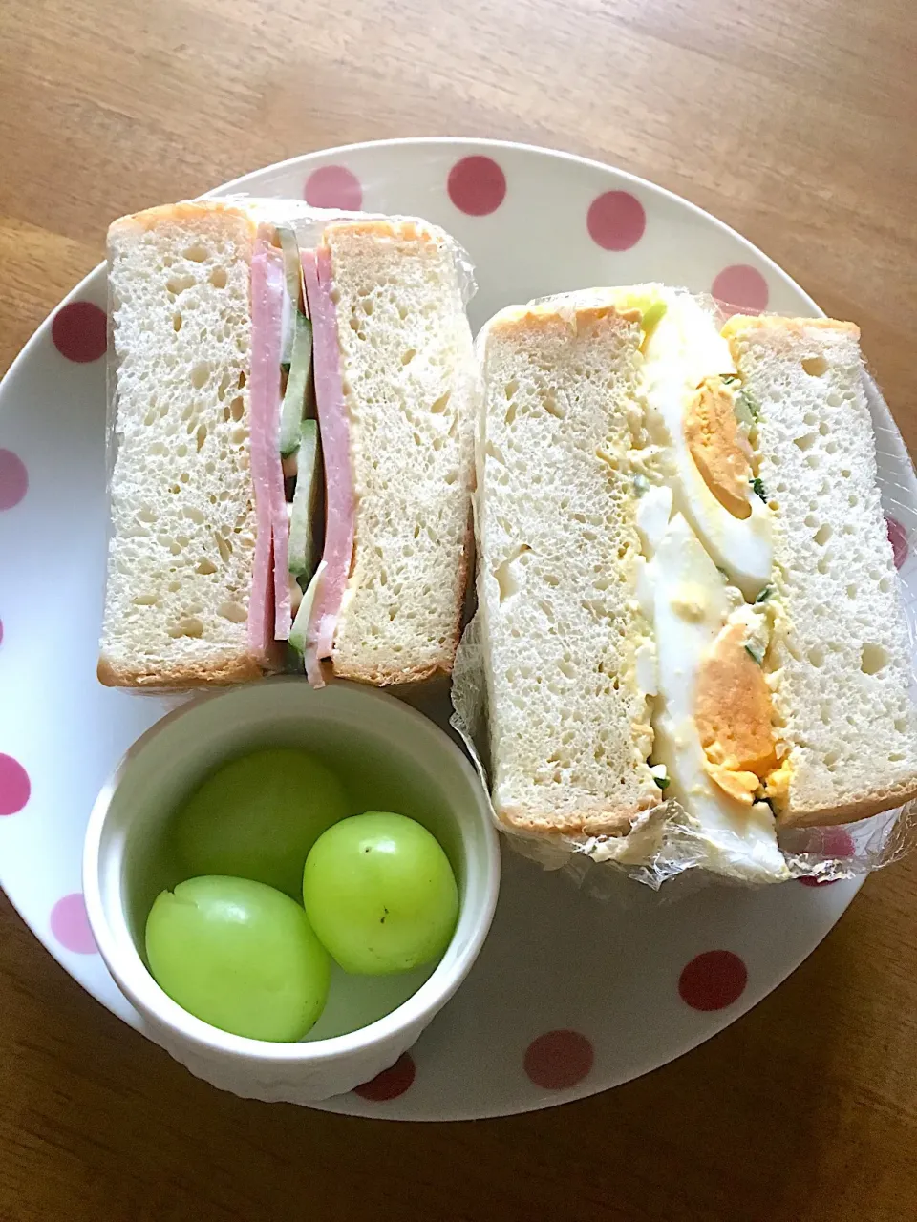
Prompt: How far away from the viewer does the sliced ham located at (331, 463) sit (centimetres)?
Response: around 35.3 centimetres

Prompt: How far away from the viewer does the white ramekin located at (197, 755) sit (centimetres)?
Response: around 34.9 centimetres

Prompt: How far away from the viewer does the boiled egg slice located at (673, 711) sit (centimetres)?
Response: around 34.3 centimetres

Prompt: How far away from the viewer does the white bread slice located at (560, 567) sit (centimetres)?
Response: around 34.9 centimetres

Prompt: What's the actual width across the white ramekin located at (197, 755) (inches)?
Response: around 3.3 inches

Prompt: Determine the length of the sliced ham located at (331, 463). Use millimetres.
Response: around 92 millimetres

